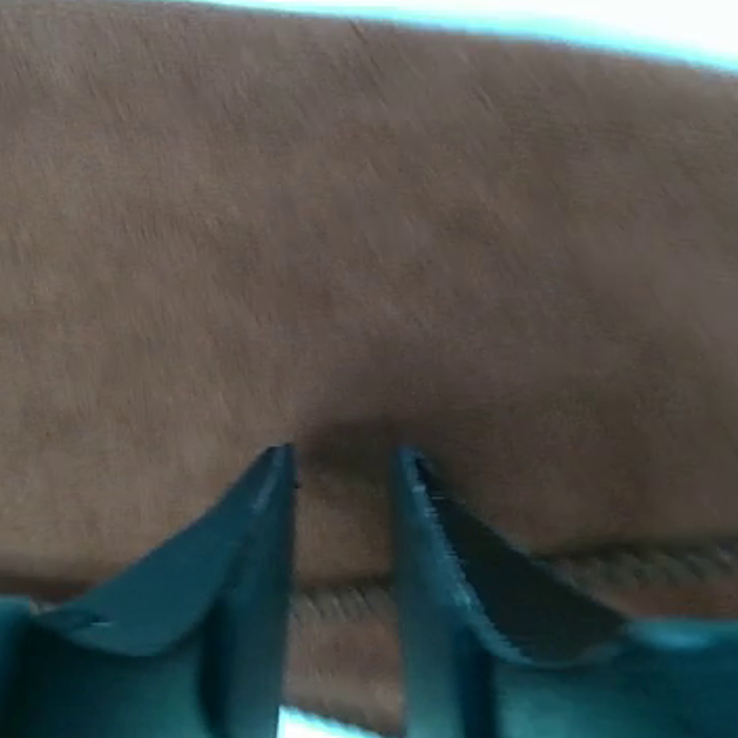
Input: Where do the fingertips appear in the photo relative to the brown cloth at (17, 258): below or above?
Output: below
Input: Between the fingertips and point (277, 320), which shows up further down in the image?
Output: the fingertips
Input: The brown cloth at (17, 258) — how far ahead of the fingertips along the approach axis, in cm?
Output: 3.7 centimeters
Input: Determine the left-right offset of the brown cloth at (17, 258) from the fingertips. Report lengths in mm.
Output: left 63 millimeters
